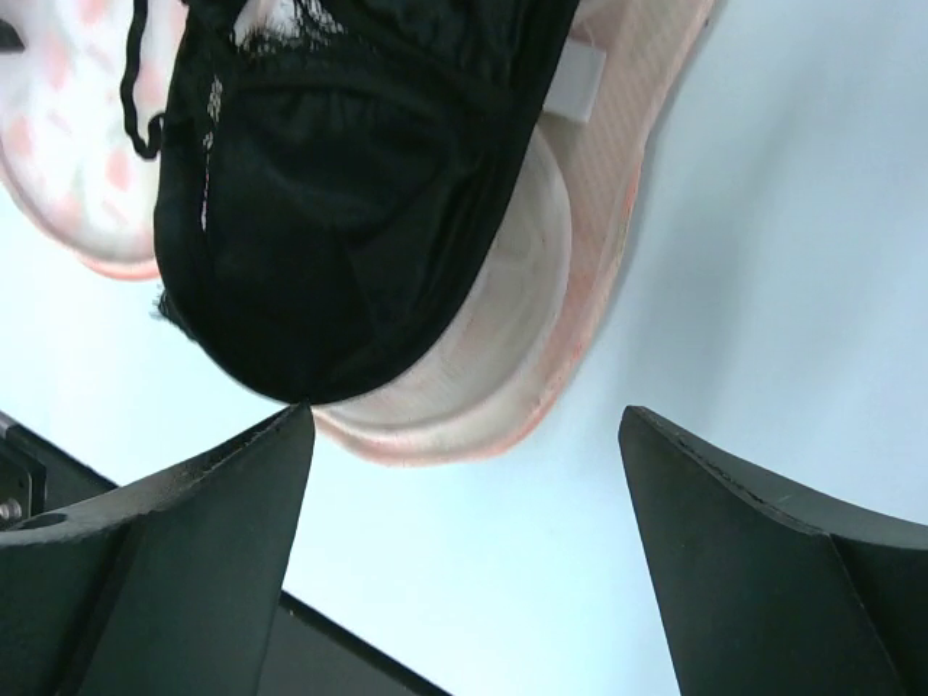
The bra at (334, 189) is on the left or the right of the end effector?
Left for the bra at (334, 189).
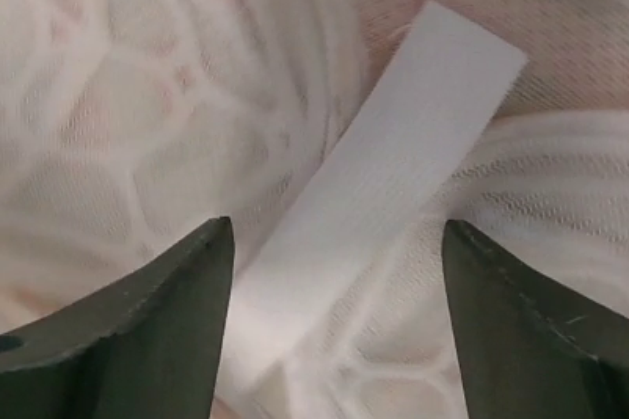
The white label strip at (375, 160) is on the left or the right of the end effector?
Right for the white label strip at (375, 160).
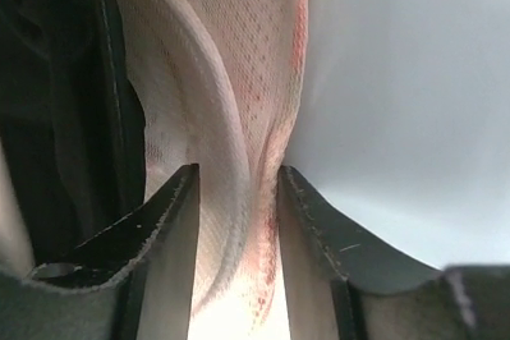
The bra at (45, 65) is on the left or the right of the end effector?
Left for the bra at (45, 65).
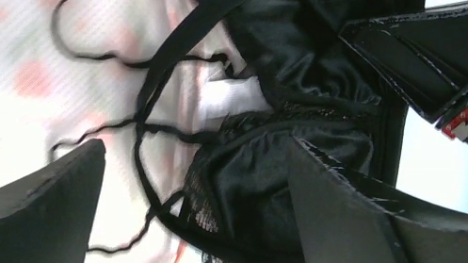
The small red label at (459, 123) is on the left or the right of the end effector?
Right for the small red label at (459, 123).
